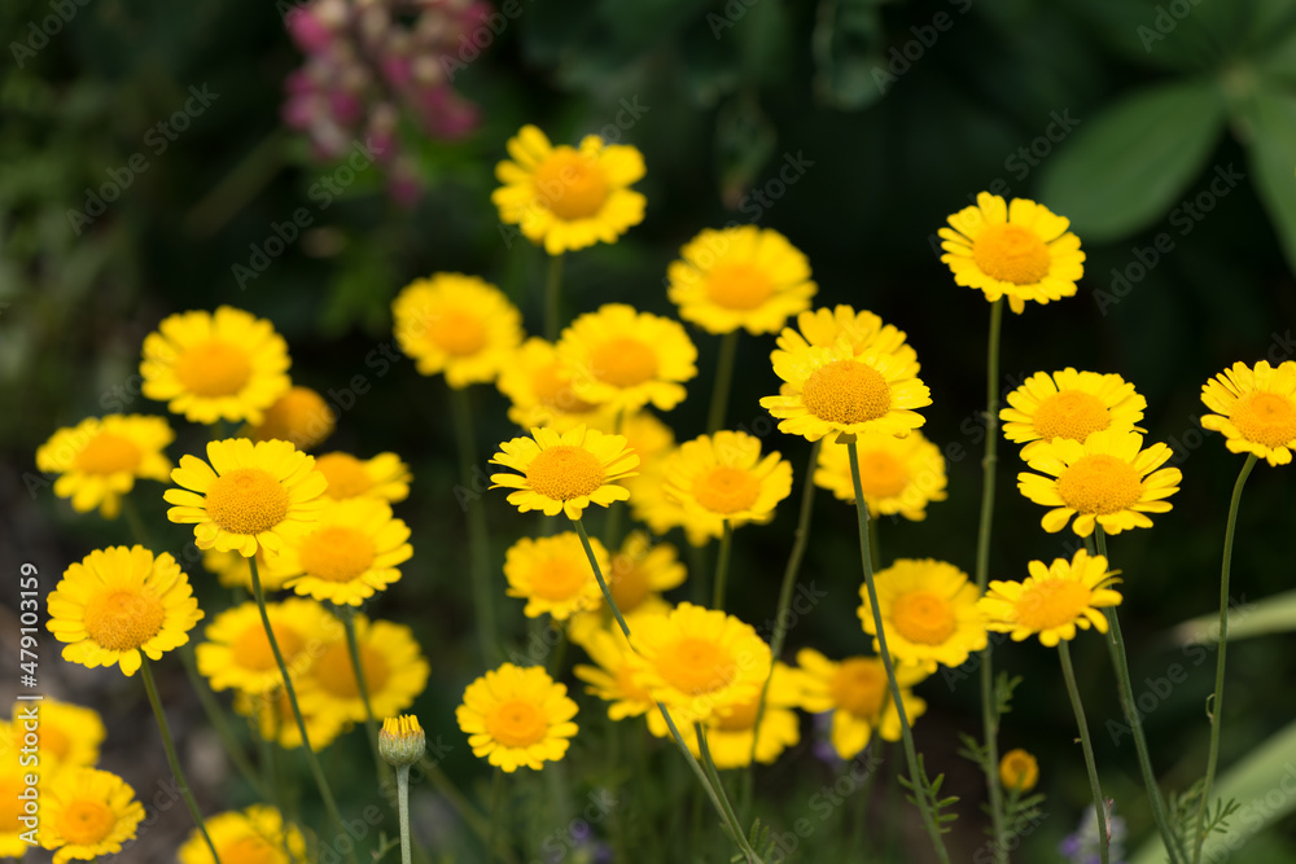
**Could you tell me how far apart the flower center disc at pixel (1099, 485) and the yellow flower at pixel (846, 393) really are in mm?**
About 55mm.

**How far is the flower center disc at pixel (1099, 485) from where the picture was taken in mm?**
The camera is 374mm from the flower center disc at pixel (1099, 485).

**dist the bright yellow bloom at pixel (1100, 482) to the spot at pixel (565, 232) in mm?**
I get 169mm.

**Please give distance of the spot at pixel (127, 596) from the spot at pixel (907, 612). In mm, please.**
About 180mm.

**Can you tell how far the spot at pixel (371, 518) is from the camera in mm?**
Its depth is about 427mm.

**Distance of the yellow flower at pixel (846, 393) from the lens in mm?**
Estimated at 383mm.

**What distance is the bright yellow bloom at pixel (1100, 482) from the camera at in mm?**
375mm, roughly.

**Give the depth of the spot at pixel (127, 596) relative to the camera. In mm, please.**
400mm from the camera.

